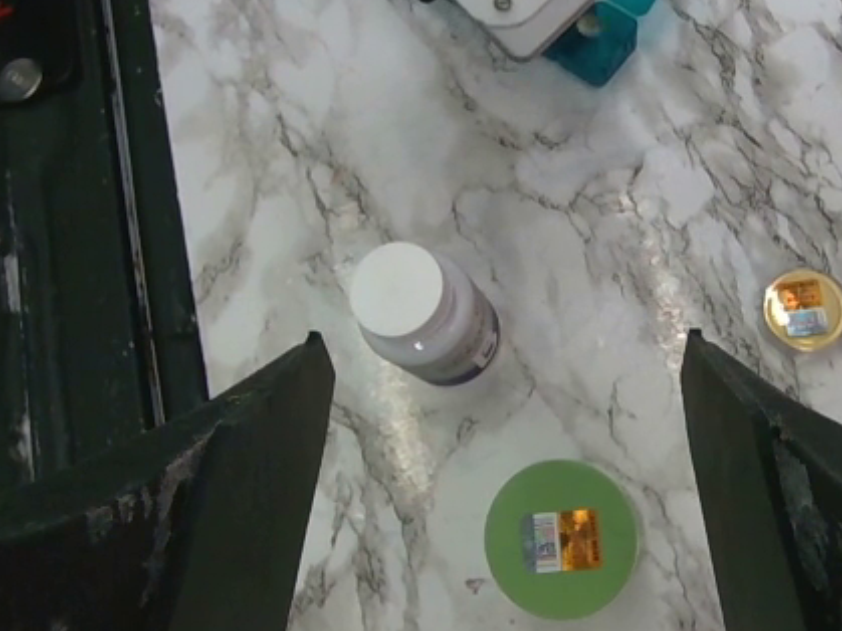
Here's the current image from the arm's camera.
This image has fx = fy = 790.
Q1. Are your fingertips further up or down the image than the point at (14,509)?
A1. In the image, the fingertips appear further up.

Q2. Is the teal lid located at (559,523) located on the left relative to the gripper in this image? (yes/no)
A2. No.

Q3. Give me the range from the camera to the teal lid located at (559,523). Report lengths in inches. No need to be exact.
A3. I'd say 10 inches.

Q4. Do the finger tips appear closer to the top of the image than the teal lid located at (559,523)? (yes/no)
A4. Yes.

